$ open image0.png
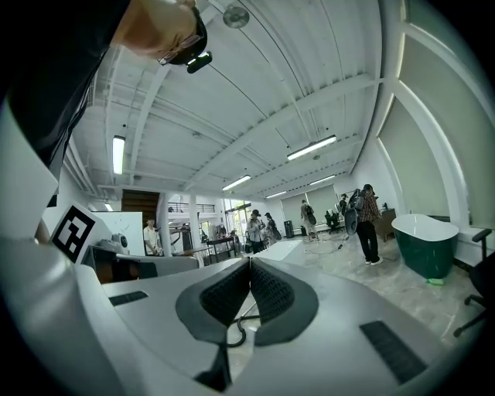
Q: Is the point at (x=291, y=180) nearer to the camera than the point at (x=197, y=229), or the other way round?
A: I'd say the point at (x=197, y=229).
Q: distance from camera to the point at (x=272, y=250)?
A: Maybe 2.41 metres.
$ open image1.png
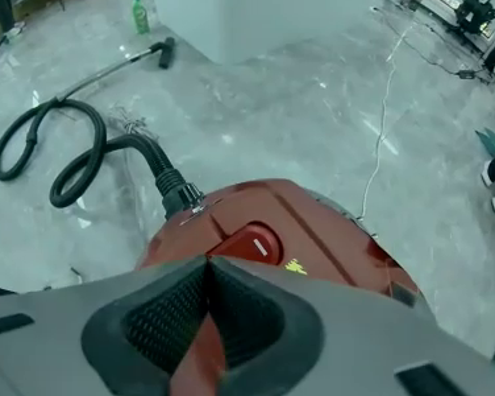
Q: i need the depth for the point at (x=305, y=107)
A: Depth: 0.79 metres.
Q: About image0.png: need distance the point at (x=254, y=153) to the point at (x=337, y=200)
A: I get 4.28 metres.
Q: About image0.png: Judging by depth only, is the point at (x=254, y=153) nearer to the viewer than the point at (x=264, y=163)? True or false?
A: true
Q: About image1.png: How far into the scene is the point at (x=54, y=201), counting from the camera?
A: Estimated at 0.43 metres.
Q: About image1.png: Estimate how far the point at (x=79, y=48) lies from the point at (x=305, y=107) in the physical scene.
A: Roughly 1.47 metres in a straight line.
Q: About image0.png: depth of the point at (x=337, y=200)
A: The depth is 4.53 metres.
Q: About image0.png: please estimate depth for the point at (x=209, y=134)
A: It's about 2.04 metres away.
